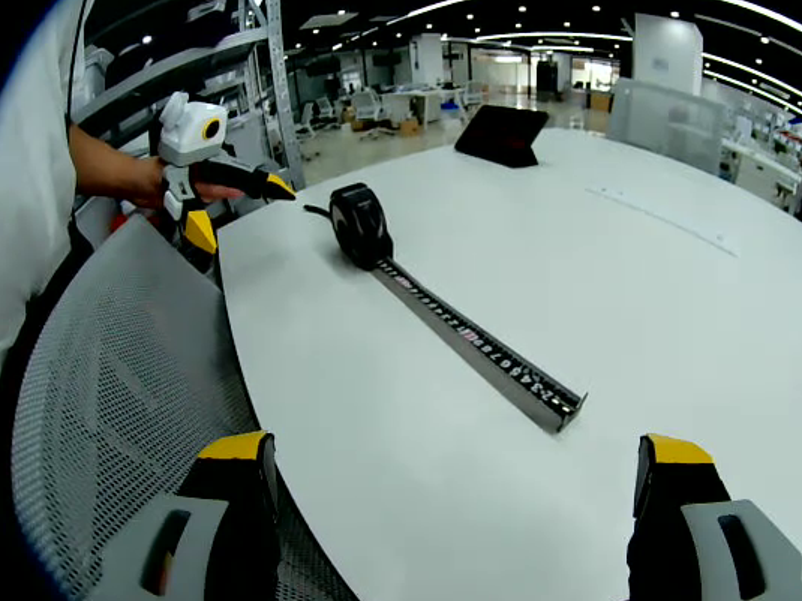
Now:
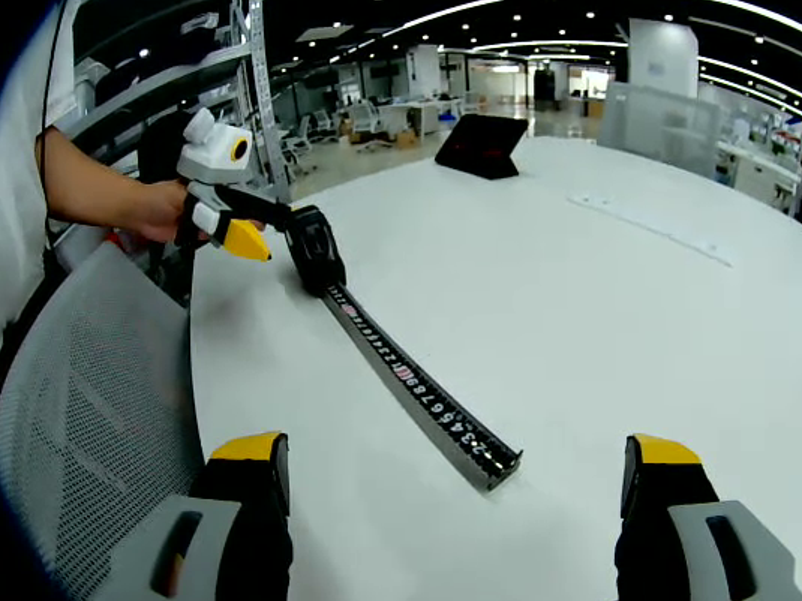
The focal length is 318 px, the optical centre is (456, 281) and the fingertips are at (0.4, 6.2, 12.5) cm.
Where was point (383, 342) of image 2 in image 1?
[442, 309]
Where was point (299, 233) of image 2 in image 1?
[350, 208]
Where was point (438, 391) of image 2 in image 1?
[504, 350]
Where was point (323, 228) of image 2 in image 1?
[375, 204]
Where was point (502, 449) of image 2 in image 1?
[568, 395]
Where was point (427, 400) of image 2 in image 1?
[496, 358]
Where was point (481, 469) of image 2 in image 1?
[553, 412]
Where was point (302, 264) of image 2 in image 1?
[348, 240]
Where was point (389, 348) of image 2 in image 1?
[449, 314]
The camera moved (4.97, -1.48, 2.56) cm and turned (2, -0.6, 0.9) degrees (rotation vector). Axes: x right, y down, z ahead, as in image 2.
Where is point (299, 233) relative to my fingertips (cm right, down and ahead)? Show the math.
Same point in image 1: (350, 208)
Lens distortion: too large to triangulate
Estimated depth ~ 28.9 cm
Right of the camera ~ -15.8 cm
Down from the camera ~ -4.9 cm
From the fingertips = (right, down, depth) - fingertips = (-15.8, -4.9, 28.9) - (0.4, 6.2, 12.5) = (-16.2, -11.1, 16.4) cm
If I closed now, would that point be between the fingertips? no
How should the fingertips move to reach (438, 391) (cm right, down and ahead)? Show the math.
Same point in image 1: (504, 350)
Lens distortion: small
With the camera's turn undone = (504, 350) rotated by (-2, 0.6, -0.9) degrees = (509, 361)
Shift in x = 509 - 438 = 71 px
Pixels from centre = 509 - 456 = 53 px
Depth = (focal length * move right - pixels from centre * move ahead) / shift = (318 * 4.97 - 53 * 2.56) / 71 = (1580.46 - 135.68) / 71 = 1444.78 / 71 = 20.3 cm
Right of the camera ~ -1.2 cm
Down from the camera ~ 7.4 cm
From the fingertips = (right, down, depth) - fingertips = (-1.2, 7.4, 20.3) - (0.4, 6.2, 12.5) = (-1.6, 1.2, 7.8) cm
If I closed now, would that point be between the fingertips? no
